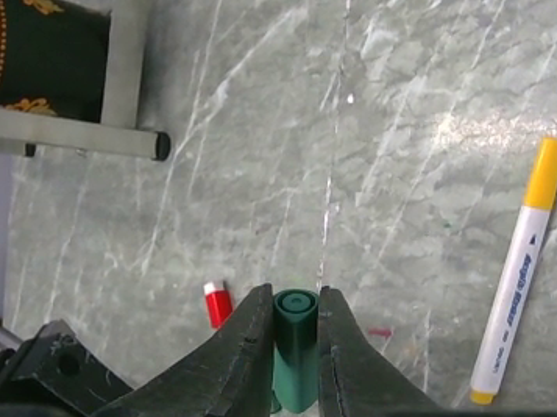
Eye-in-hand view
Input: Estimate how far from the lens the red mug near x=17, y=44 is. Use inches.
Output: Approx. 16.4 inches
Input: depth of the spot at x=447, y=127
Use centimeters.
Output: Approx. 30.0 centimeters
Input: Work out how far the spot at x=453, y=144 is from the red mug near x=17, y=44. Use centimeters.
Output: Approx. 29.4 centimeters
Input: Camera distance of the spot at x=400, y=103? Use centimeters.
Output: Approx. 32.1 centimeters
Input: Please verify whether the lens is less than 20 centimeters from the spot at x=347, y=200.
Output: No
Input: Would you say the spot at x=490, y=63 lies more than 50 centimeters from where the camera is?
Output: No
